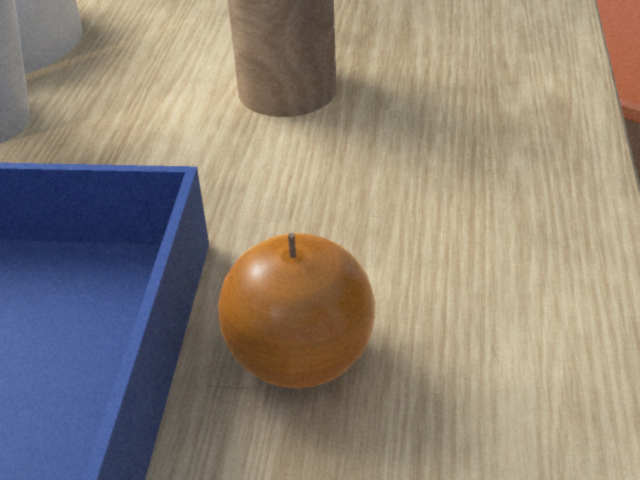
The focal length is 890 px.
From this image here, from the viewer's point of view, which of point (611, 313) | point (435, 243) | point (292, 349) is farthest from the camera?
point (435, 243)

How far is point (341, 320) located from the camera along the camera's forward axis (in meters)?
0.324

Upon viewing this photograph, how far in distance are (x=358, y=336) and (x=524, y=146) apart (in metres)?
0.192

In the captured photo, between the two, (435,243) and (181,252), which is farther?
(435,243)

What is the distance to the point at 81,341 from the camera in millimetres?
375

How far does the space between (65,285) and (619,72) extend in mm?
1156

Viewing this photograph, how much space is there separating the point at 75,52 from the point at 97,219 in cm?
20.1

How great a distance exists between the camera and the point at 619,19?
1497mm

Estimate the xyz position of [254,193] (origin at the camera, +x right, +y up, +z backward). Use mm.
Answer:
(-33, 24, -453)

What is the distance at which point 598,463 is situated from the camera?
323 mm

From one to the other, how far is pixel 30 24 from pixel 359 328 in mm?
326

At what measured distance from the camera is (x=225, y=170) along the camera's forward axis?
1.538ft

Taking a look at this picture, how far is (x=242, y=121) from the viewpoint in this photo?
0.504m

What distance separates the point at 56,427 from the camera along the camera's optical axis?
34.1 cm

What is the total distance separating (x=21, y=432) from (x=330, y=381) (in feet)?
0.394

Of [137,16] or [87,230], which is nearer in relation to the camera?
[87,230]

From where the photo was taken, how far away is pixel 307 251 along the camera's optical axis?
0.333 metres

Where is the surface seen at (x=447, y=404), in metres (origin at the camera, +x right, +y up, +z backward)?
(0.049, -0.064, -0.346)

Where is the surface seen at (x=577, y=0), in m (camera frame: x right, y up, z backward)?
(0.173, 0.161, -0.601)

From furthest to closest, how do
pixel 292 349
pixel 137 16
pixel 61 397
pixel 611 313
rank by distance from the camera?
pixel 137 16 → pixel 611 313 → pixel 61 397 → pixel 292 349

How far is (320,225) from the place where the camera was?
43.2cm

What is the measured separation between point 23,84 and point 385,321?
0.255 m

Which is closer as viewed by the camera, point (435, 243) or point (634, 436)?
point (634, 436)
